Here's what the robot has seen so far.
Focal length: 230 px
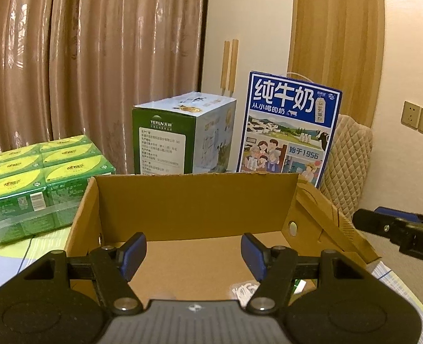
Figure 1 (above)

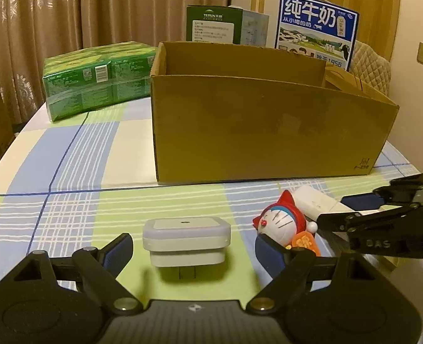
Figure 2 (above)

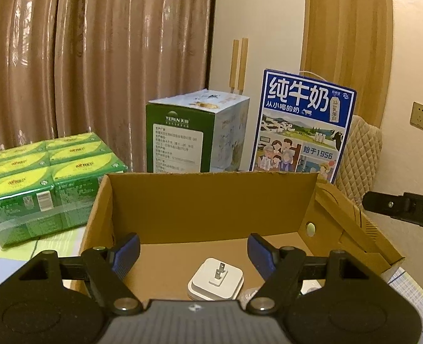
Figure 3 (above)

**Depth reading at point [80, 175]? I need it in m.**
Approx. 0.334 meters.

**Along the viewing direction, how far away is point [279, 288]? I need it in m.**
Approx. 0.068 meters.

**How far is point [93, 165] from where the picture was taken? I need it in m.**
Approx. 0.367 meters.

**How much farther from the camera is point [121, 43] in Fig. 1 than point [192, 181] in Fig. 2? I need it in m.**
0.788 meters.

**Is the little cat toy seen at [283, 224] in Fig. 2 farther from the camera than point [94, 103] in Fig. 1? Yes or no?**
No.

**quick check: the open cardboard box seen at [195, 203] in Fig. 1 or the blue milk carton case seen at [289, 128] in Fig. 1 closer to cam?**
The open cardboard box.

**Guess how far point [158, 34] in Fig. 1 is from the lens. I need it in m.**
Approx. 1.090 meters.

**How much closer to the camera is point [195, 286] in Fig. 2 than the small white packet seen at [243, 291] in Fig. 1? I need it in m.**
0.129 meters.

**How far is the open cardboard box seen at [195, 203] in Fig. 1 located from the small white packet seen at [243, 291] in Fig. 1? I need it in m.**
Approx. 0.151 meters.

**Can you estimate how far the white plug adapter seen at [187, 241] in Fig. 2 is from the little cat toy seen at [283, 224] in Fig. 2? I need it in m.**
Approx. 0.085 meters.

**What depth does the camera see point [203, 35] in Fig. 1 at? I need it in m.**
Approx. 1.182 meters.

